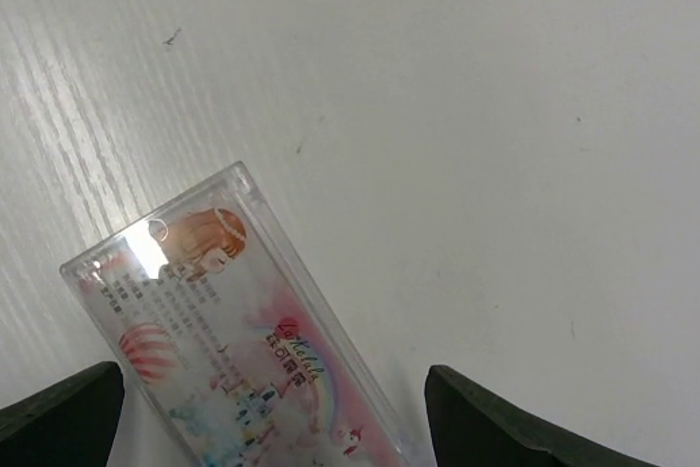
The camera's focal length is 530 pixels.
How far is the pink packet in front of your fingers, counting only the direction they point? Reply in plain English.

For the fingertips to be even with the pink packet, the arm must advance 0.006 m.

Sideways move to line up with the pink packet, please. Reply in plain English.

Laterally, the pink packet lies away from the gripper tips by 0.010 m left.

